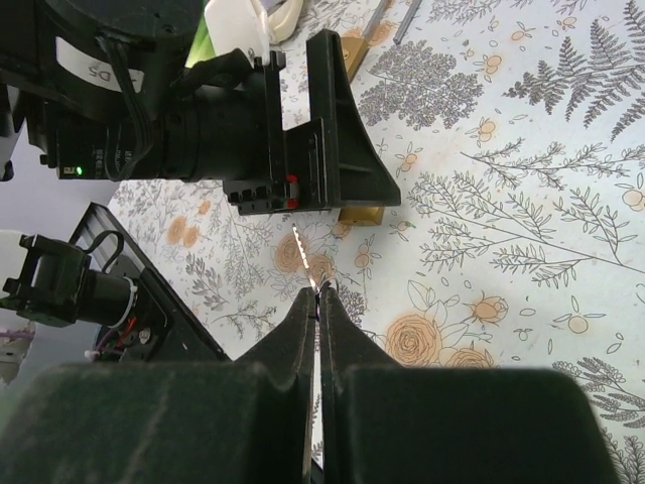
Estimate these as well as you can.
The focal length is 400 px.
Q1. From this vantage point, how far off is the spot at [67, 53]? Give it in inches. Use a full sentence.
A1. The z-distance from the camera to the spot at [67, 53] is 5.7 in.

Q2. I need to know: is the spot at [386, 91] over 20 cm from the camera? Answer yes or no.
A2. Yes

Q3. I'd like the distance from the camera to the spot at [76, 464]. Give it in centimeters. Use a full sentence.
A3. Along the camera's viewing axis, the spot at [76, 464] is 3.0 cm out.

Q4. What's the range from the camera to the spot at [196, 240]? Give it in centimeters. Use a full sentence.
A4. The range from the camera to the spot at [196, 240] is 47.2 cm.

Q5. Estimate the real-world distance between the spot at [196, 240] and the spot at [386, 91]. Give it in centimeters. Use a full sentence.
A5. The spot at [196, 240] and the spot at [386, 91] sit about 27.2 cm from each other.

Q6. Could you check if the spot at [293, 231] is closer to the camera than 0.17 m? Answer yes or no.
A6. No

